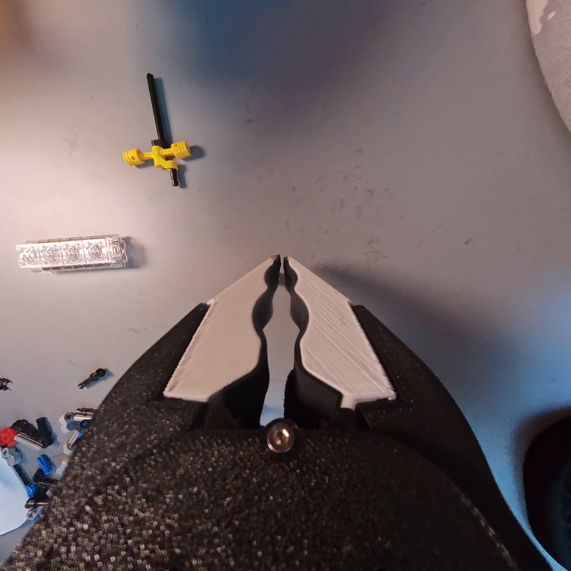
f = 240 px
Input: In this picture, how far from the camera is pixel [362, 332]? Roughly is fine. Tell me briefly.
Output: Measured from the camera, pixel [362, 332] is 8cm away.
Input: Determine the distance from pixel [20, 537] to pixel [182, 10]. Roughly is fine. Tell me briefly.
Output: Taking depth into account, pixel [20, 537] and pixel [182, 10] are 45cm apart.
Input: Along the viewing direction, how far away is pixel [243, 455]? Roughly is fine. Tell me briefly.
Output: The picture puts pixel [243, 455] at a depth of 5cm.
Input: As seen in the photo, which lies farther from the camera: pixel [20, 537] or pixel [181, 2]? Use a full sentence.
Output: Of pixel [20, 537] and pixel [181, 2], the one farther from the camera is pixel [20, 537].
